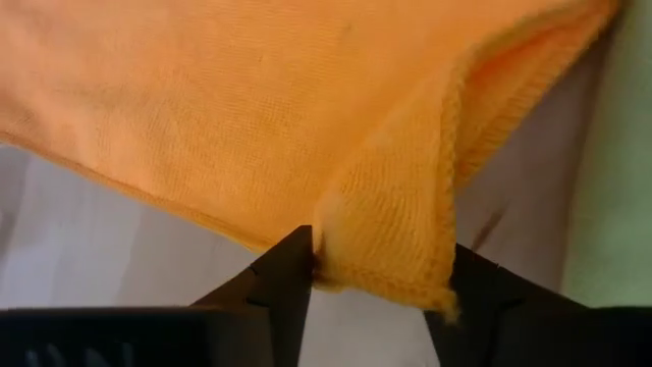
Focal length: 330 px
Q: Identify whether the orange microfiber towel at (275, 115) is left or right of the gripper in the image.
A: Left
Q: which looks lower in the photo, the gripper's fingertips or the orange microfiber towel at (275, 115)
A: The gripper's fingertips
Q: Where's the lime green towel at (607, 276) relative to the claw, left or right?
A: Right
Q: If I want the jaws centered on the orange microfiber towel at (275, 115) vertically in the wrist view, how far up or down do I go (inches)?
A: 1.4in up
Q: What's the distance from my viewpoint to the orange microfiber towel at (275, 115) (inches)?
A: 5.3in
